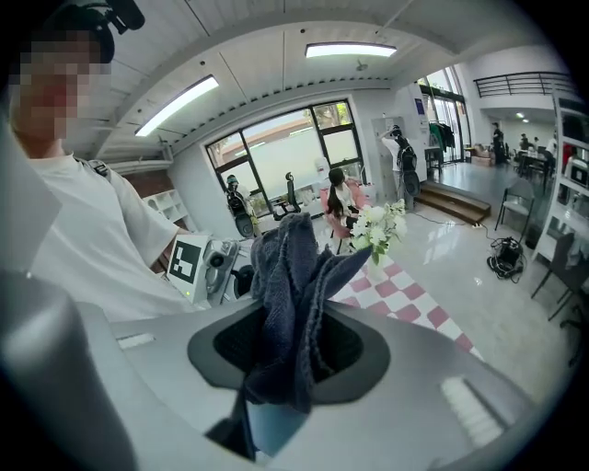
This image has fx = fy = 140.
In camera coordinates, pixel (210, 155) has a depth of 3.0 m.
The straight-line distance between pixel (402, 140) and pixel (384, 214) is 2.5 m.
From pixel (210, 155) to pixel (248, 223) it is 2.3 m.
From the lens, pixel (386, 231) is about 0.4 m away.
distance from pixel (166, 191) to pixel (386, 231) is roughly 3.9 m
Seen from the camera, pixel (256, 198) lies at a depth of 3.4 m.
